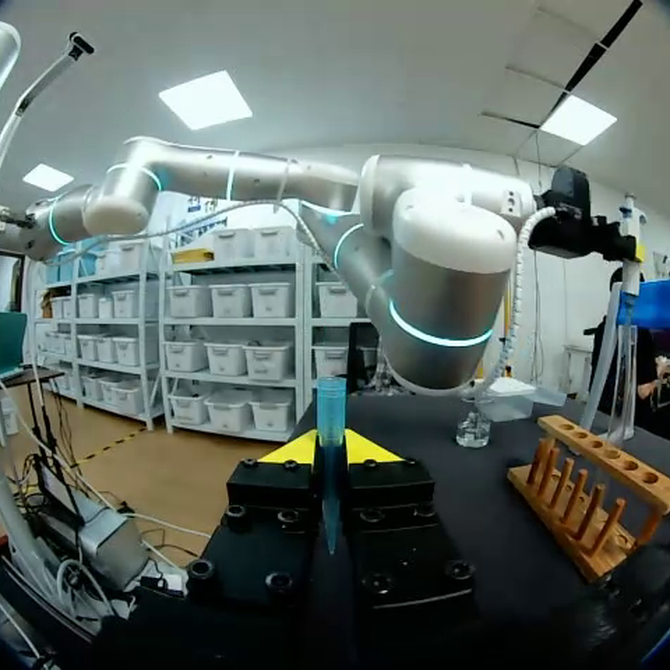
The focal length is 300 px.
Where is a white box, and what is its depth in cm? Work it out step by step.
Position in the image: (272, 299)
Endpoints: (252, 301), (293, 299)
Size in pixels = sqrt((293 - 252)^2 + (301 - 299)^2) = 41 px
Actual size ≈ 28.7 cm
Depth = focal length * actual size / size in pixels = 300 * 28.7 / 41 = 210.0 cm
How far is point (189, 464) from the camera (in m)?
1.634
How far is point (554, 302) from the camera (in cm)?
219.0
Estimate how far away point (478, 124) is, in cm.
186.1
